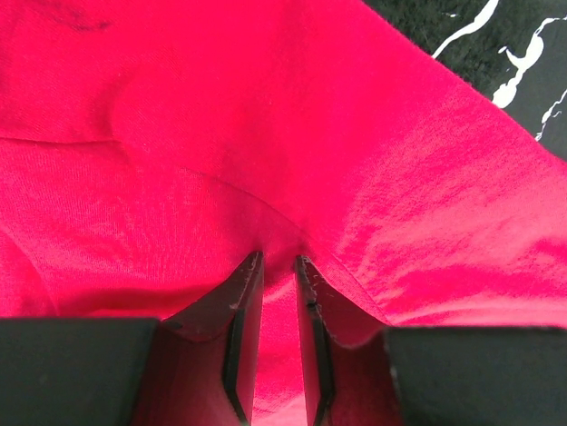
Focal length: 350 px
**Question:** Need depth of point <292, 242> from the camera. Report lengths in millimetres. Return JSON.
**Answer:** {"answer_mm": 143}

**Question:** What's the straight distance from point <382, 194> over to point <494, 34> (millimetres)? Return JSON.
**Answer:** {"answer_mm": 66}

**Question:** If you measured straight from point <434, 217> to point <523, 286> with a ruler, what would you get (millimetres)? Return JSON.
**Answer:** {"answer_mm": 67}

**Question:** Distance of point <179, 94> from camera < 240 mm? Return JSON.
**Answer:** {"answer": true}

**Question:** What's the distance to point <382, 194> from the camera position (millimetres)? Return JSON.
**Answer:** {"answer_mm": 139}

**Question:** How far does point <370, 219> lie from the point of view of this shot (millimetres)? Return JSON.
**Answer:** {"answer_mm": 144}

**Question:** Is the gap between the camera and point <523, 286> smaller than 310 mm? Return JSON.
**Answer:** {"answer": true}

